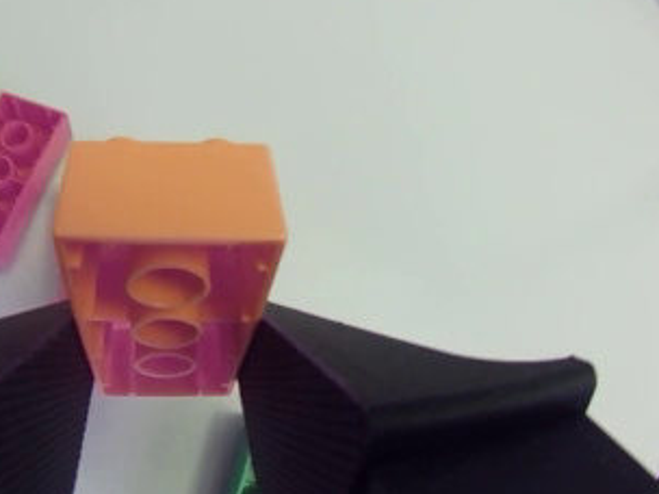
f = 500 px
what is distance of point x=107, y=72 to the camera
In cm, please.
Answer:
About 19.5 cm
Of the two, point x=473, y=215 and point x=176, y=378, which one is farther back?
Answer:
Point x=473, y=215
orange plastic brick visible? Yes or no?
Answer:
Yes
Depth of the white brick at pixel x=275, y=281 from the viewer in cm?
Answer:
Not in view
